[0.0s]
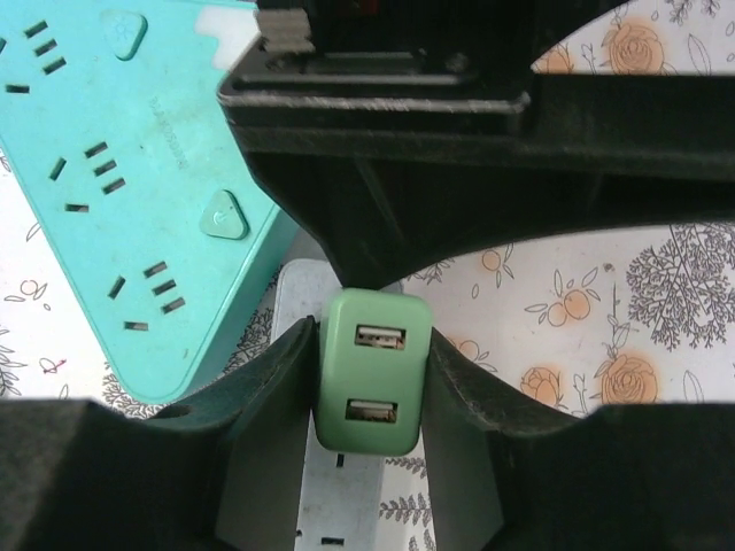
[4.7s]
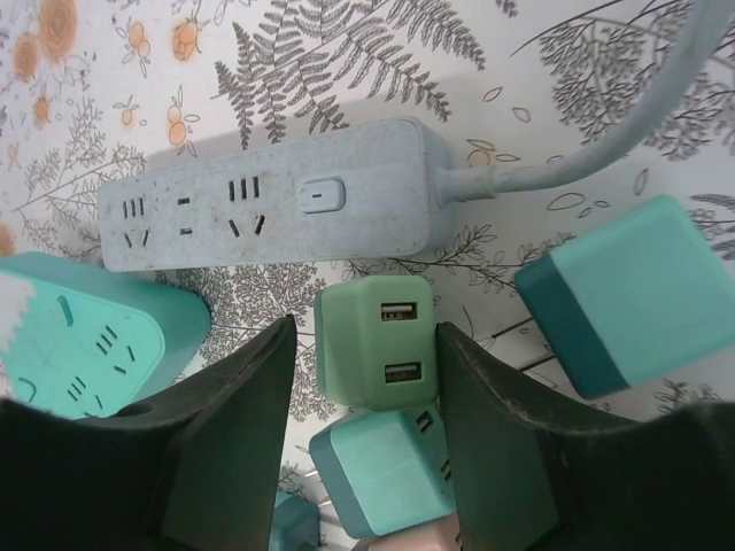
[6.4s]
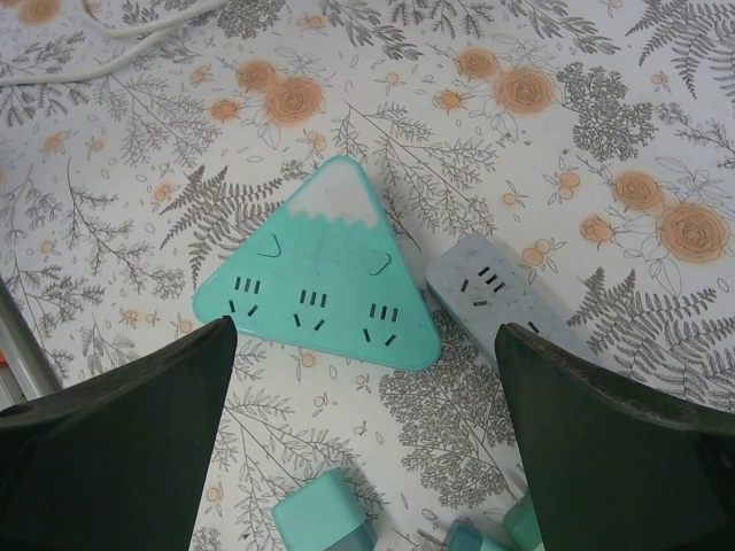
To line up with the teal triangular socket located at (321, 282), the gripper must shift left.
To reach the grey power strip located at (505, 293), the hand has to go right.
